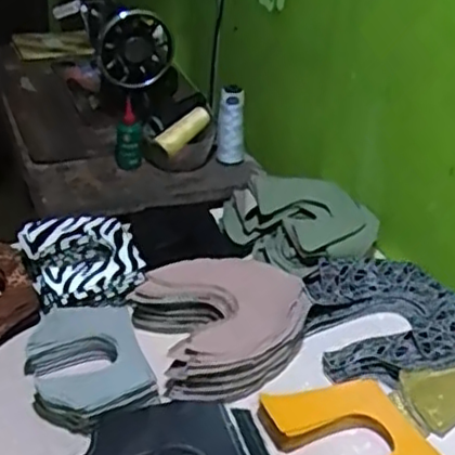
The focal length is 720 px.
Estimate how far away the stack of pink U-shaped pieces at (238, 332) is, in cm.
82.0
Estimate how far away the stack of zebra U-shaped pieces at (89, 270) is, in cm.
91.2
